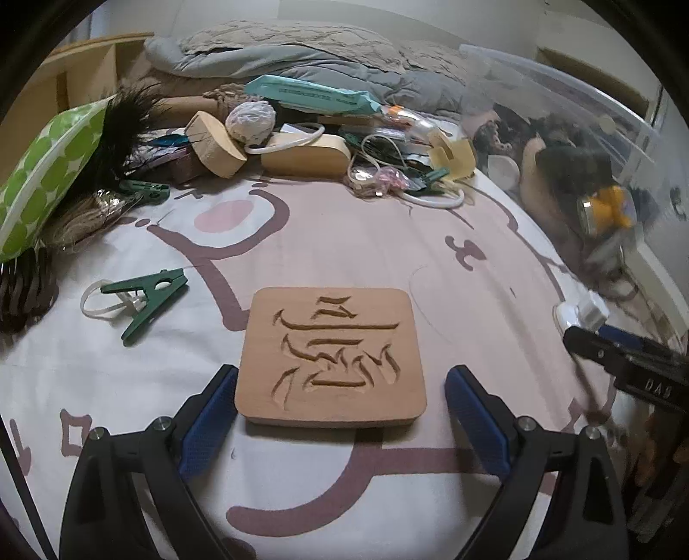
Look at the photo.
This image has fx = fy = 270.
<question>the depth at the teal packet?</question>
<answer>Its depth is about 20.5 cm.</answer>
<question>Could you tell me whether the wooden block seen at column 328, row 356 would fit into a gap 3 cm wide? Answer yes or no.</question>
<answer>no</answer>
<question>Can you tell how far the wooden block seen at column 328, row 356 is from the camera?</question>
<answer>About 10.3 cm.</answer>
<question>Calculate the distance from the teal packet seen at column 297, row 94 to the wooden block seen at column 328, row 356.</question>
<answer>Approximately 25.0 cm.</answer>
